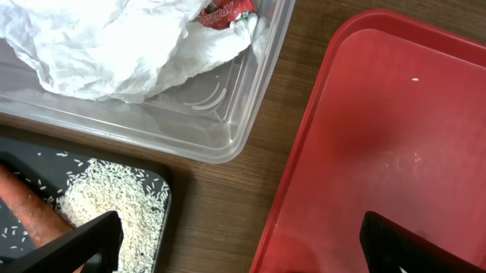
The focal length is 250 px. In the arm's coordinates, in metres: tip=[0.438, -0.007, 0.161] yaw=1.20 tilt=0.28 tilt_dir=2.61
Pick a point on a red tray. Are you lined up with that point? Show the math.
Red tray: at (389, 154)
Spot straight below the gripper: (235, 141)
Gap right in the image ≈ 0.171 m
Gap up in the image ≈ -0.014 m
Image right, in the arm's axes = (cos(yaw), sin(yaw)) = (cos(1.20), sin(1.20)) = (0.362, 0.932)
Image up, in the arm's axes = (-sin(yaw), cos(yaw)) = (-0.932, 0.362)
Move = gap right × image right + gap up × image up = 0.171 × (0.362, 0.932) + (-0.014) × (-0.932, 0.362) = (0.075, 0.154) m
Target = tip + move = (0.438, -0.007) + (0.075, 0.154) = (0.513, 0.147) m
Distance to move = √(0.075² + 0.154²) = 0.171 m
Lined up (within 0.02 m)? 0.171 ≥ 0.02, so no
